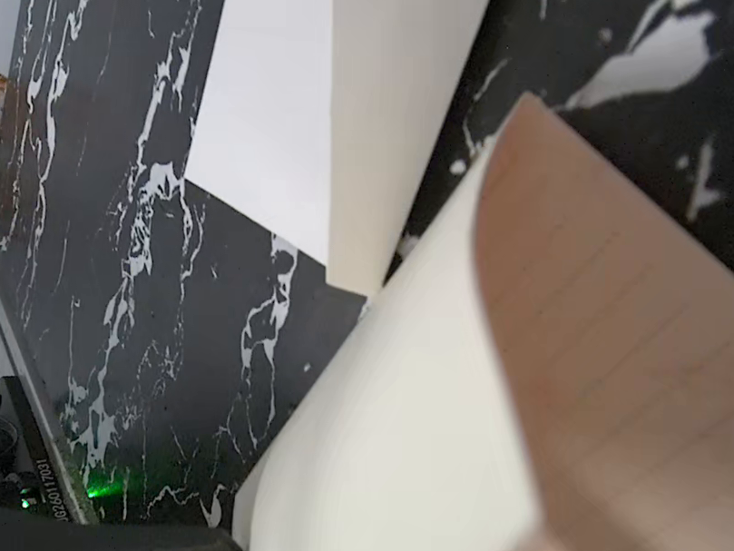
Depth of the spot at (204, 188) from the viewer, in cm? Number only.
22
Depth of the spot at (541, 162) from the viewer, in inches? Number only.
5
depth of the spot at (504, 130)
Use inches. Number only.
5
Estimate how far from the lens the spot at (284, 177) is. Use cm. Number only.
18
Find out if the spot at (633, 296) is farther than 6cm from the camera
Yes
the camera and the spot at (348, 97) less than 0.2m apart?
Yes
